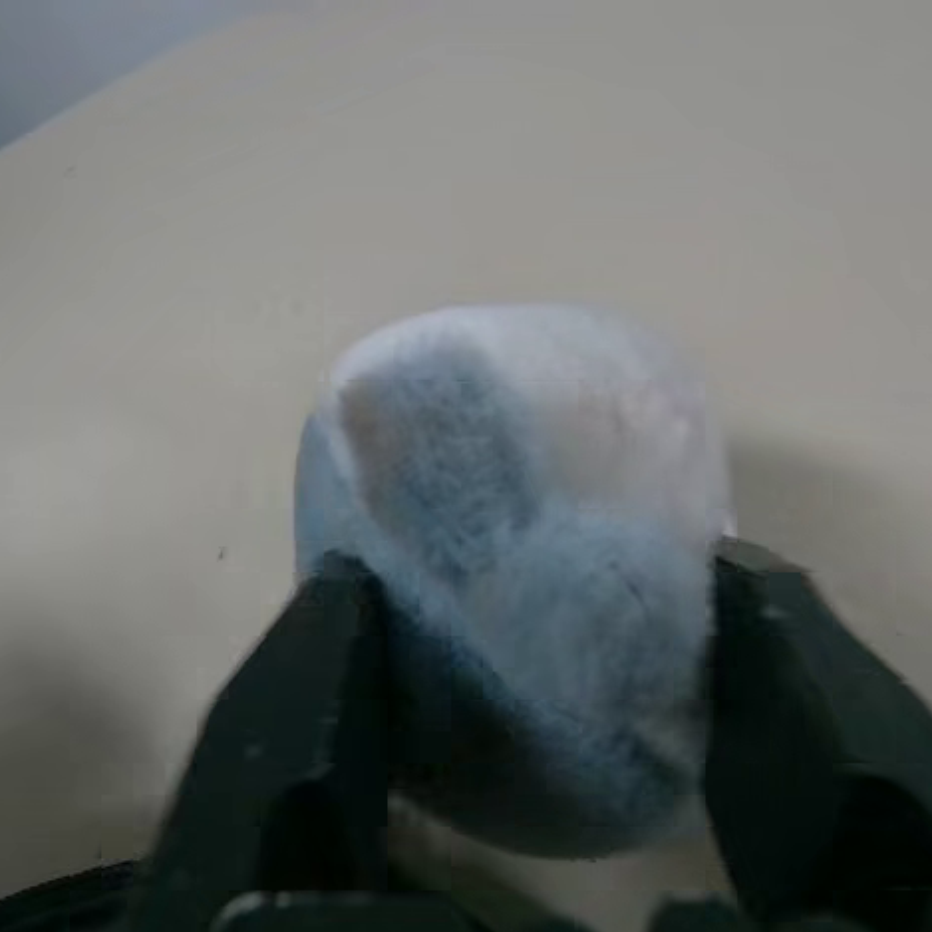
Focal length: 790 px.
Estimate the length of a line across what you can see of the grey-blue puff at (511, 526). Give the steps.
Physical size ≈ 5.6 cm
Opposite edges: (511, 307), (511, 847)
Size in the image = 847 − 307 = 540 px
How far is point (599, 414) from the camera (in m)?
0.077
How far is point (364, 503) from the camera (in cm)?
8.0
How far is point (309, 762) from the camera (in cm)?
6.0
